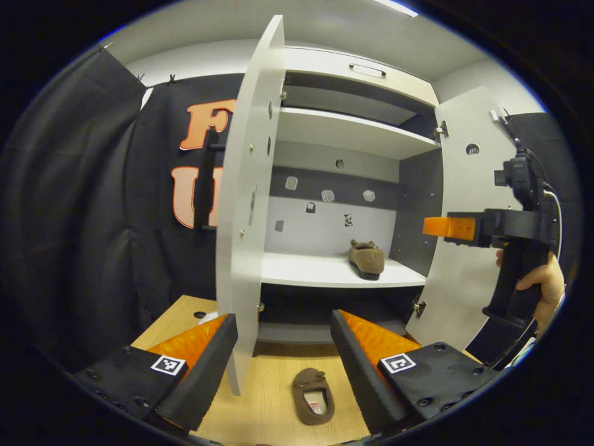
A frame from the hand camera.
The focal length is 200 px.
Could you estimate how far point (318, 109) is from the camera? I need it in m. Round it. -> 0.70 meters.
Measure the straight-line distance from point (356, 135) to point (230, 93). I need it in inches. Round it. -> 30 inches.
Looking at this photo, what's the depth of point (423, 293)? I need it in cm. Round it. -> 46 centimeters.
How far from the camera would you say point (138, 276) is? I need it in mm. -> 788 millimeters.
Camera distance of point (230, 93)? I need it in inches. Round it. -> 32 inches.
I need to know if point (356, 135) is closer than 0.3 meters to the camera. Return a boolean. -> False
